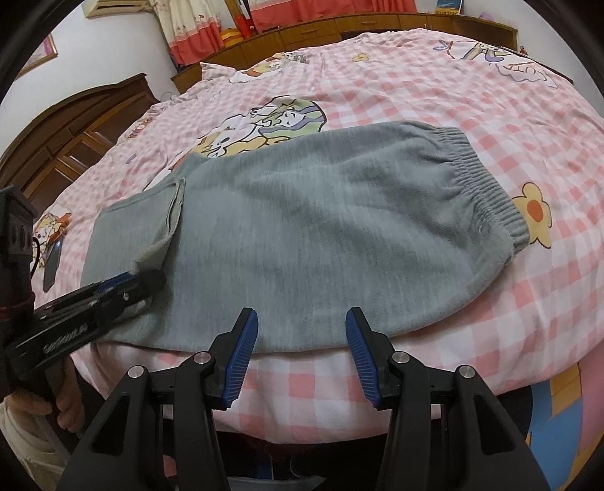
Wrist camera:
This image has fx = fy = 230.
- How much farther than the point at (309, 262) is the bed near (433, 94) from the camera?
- Around 3.7 in
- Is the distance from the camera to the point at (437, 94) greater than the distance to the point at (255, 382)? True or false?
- True
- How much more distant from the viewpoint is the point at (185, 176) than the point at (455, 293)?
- Around 4.9 in
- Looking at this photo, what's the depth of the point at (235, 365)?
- Around 3.0 in
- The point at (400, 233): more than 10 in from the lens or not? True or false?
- False
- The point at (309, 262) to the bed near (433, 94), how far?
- Around 12.7 in
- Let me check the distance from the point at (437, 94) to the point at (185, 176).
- Around 14.4 in
